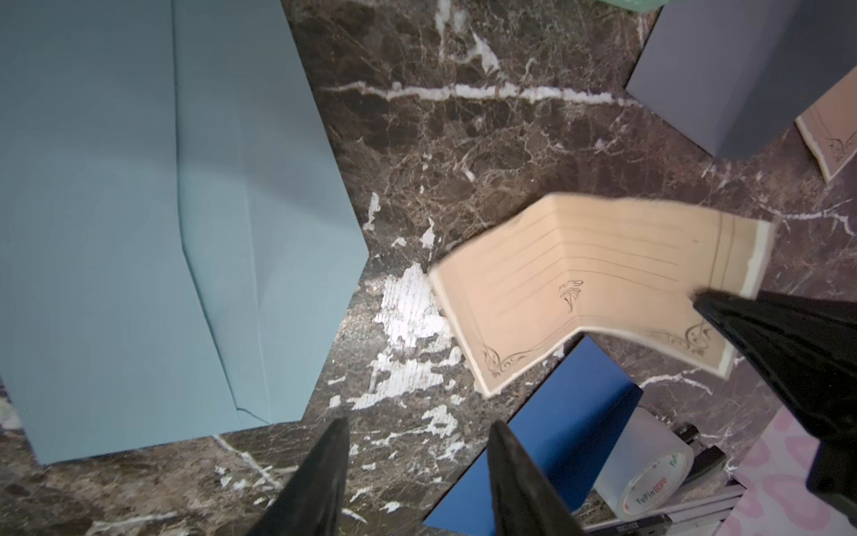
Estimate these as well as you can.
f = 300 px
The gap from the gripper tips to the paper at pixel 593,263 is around 171 mm.
